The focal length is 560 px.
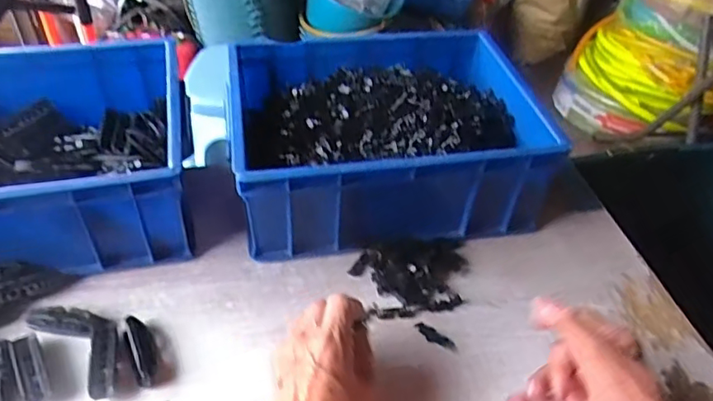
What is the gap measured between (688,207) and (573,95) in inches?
58.77

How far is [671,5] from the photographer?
216.6cm

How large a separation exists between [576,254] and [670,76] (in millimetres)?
1968

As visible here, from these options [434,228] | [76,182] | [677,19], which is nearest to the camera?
[76,182]

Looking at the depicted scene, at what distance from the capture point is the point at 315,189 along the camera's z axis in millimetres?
538

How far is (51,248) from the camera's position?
21.30 inches

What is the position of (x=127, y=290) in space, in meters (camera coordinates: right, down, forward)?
(-0.229, 0.090, 0.558)

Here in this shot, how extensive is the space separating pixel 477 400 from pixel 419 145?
0.869 ft

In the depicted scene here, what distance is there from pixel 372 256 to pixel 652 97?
1962mm

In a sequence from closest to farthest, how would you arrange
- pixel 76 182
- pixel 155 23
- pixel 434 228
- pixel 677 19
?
pixel 76 182, pixel 434 228, pixel 155 23, pixel 677 19

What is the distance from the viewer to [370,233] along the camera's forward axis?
601 mm

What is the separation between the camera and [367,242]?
0.605 metres

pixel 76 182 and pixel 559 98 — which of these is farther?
pixel 559 98

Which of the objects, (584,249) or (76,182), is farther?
(584,249)

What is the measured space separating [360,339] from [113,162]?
15.44 inches

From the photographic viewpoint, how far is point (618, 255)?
63.3 cm

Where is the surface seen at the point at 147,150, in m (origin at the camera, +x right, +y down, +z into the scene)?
(-0.249, -0.059, 0.665)

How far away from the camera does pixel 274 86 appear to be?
0.726 m

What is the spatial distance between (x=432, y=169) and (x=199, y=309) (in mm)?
269

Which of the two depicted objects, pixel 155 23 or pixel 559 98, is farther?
pixel 559 98

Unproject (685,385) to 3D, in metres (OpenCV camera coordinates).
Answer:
(0.304, 0.171, 0.515)

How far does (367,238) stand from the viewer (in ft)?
1.978

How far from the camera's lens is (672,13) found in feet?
7.135
